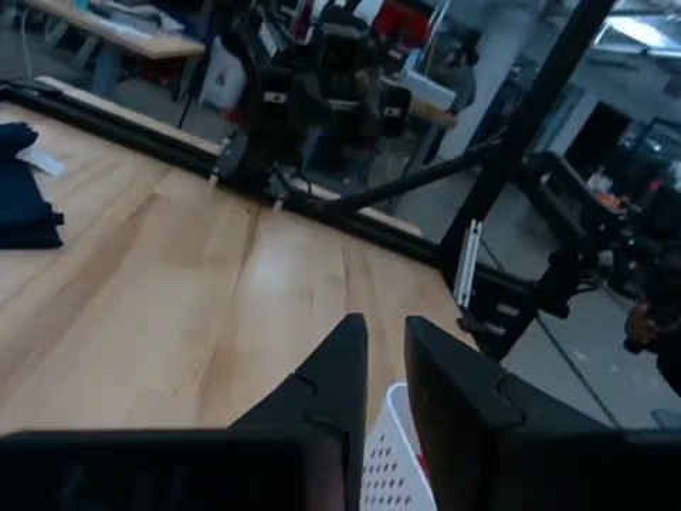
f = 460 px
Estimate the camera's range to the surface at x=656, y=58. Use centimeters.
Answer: Looks like 425.2 centimeters.
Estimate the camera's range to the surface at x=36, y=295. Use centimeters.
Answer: Looks like 37.1 centimeters.
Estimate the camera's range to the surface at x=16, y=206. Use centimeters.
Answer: Looks like 42.6 centimeters.
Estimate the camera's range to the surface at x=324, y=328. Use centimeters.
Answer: Looks like 50.9 centimeters.
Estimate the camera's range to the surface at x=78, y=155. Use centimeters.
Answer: Looks like 61.1 centimeters.
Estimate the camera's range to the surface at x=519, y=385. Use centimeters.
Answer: Looks like 7.1 centimeters.
